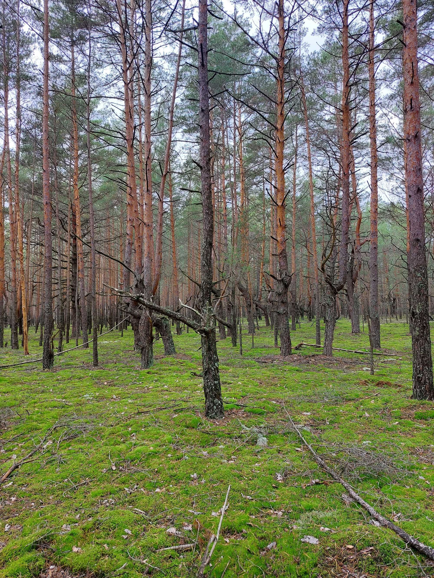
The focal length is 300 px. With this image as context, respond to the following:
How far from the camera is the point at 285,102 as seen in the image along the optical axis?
28.6 feet

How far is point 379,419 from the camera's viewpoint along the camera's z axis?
453cm

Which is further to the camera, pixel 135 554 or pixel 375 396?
pixel 375 396

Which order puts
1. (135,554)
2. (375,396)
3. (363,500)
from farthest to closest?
(375,396) → (363,500) → (135,554)

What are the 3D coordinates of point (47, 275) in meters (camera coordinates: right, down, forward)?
(-4.93, -0.38, 8.79)

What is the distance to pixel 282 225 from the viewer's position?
9406 mm

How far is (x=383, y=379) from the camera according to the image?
684 cm

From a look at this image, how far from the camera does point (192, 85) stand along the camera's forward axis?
13305mm

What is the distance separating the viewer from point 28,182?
17297mm

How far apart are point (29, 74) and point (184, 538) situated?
58.7 feet

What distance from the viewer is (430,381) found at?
511 centimetres

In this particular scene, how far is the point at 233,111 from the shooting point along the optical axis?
16.6 metres

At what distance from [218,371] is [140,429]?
139 cm

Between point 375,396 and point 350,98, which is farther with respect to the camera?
point 350,98

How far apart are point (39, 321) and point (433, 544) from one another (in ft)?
91.2

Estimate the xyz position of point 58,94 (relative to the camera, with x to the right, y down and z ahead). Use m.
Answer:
(-7.18, -8.83, 13.67)

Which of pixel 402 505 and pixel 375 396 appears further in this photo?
pixel 375 396

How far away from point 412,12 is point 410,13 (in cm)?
3

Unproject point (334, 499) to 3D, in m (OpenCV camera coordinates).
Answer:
(1.06, 1.90, 2.71)

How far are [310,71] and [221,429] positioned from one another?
15689 mm

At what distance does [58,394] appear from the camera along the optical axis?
6.20 meters

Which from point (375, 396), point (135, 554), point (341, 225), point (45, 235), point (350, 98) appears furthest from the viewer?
point (350, 98)

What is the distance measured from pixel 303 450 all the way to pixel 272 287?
1959 cm
